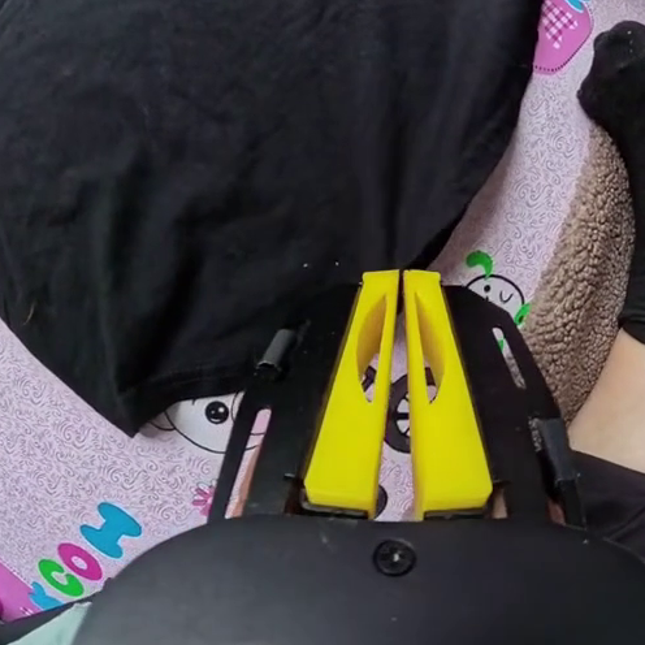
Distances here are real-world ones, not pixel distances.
1. How far is the spot at (180, 141) located from the spot at (304, 255)? Tell me briefly.
102 mm or so.
2. If I'm looking through this camera, how far away is the spot at (338, 79)? Answer in a sentence.
It's roughly 193 mm from the lens.
3. does the spot at (180, 141) exceed 100 mm in distance from the camera
True or false?
True
4. Which is nearest the camera out of the spot at (304, 255) and the spot at (429, 441)? Tell me briefly.
Looks like the spot at (429, 441).
5. Distance of the spot at (95, 260) from camera < 130 mm? True or false?
False
6. how far apart the spot at (450, 69) and the spot at (95, 260)
Answer in a sentence.
I'd say 256 mm.
7. how far is the spot at (568, 278) from the spot at (429, 441) in real life
Tell me briefly.
Best guess: 187 mm.
8. How far from the camera would you say the spot at (450, 69) is? Tell me briefly.
Maybe 196 mm.
